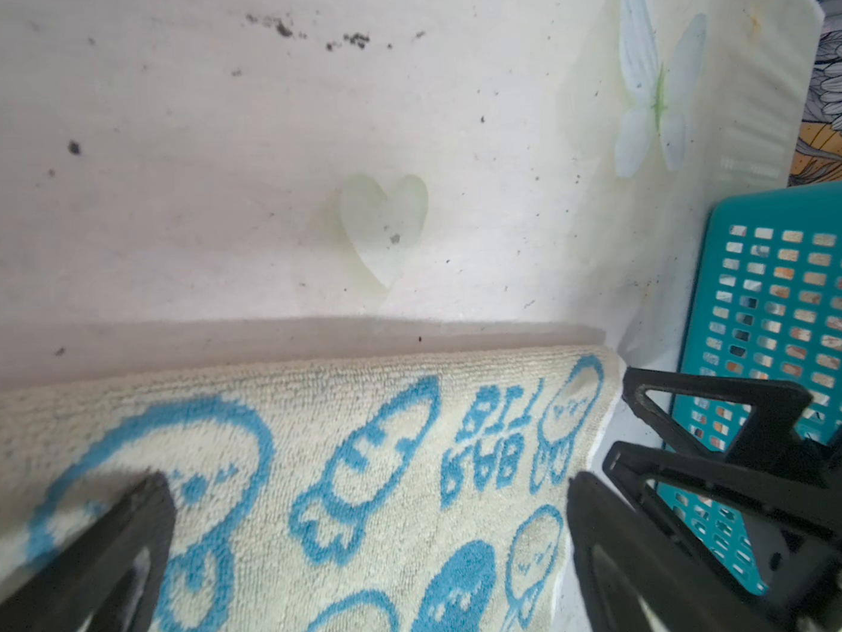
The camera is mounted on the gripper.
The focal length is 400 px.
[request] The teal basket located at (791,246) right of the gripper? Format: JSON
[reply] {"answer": true}
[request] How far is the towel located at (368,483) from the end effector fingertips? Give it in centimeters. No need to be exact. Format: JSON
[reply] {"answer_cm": 4}
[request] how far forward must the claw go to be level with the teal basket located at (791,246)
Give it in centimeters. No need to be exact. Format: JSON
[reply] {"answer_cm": 16}
